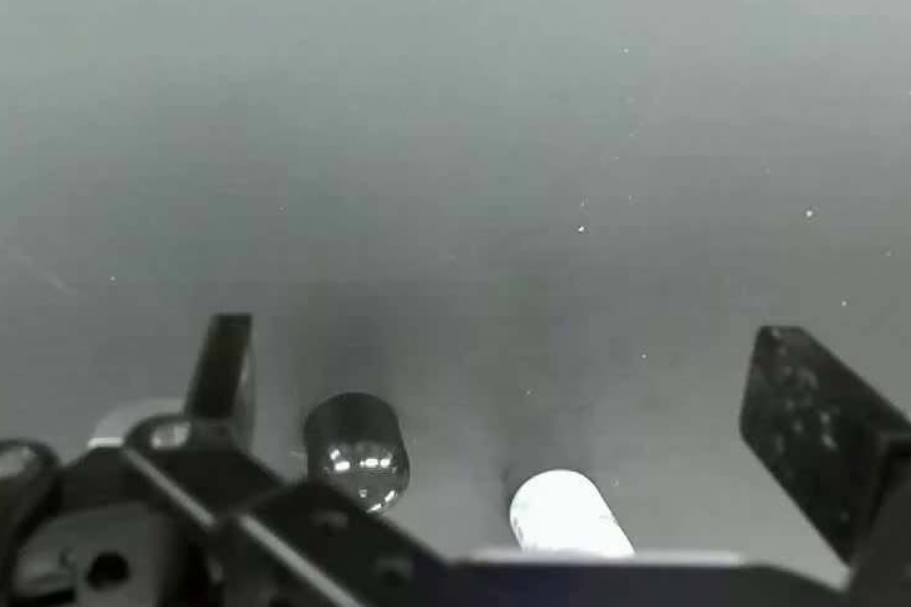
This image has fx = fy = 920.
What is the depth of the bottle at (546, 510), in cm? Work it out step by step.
Physical size ≈ 5.7 cm
Edges: (509, 507), (614, 516)
Size in the image = √((614 − 509)² + (516 − 507)²) = 105 px
Depth = focal length × physical size ÷ size in the image = 920 × 5.7 ÷ 105 = 49.9 cm
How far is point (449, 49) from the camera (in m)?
0.434
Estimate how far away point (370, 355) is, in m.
0.486
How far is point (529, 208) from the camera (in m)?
0.465
